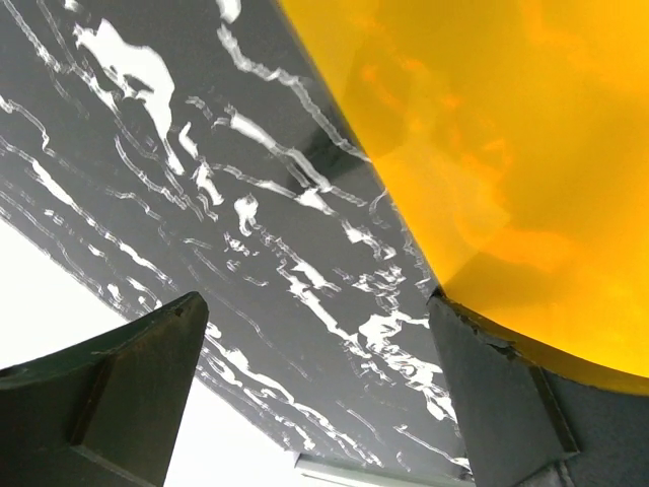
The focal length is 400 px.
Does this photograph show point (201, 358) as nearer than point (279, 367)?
No

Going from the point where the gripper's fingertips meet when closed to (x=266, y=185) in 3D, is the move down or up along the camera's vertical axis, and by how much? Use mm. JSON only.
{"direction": "up", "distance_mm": 42}

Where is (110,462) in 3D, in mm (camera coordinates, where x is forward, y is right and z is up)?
(83, -46, -45)

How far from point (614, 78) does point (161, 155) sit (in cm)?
15.0

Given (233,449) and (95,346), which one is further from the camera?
(233,449)

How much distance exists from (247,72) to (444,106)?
5.8 cm

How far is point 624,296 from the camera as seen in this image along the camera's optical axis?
11.3cm

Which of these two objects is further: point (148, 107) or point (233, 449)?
point (233, 449)

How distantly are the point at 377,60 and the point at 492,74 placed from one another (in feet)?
0.090

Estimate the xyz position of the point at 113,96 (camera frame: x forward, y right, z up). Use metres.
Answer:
(0.149, -0.081, 0.057)

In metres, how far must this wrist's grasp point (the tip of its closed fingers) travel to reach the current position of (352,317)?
0.037

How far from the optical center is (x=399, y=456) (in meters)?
0.277

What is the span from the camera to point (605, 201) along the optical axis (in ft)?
0.319

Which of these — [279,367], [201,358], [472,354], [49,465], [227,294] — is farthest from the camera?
[201,358]

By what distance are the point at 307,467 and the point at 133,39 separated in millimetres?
428

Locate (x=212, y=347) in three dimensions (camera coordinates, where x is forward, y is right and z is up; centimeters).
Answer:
(28.7, -8.3, -7.3)

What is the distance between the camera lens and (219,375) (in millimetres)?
325

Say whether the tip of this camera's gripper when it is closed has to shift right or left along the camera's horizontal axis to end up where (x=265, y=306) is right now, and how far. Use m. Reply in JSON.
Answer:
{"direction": "left", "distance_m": 0.030}

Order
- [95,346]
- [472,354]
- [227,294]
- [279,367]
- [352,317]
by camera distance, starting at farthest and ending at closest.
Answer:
[279,367], [227,294], [352,317], [472,354], [95,346]

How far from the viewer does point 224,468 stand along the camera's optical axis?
1.243ft

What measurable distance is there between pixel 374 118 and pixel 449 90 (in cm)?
2.2

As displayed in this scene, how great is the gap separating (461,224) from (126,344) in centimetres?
9.7

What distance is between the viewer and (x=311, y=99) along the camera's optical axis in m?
0.114

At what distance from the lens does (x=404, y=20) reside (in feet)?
0.293

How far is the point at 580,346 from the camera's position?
13.4 cm

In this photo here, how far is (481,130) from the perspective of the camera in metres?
0.099

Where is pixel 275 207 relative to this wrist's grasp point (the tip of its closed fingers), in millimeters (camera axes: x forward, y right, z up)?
(3, -18, 35)
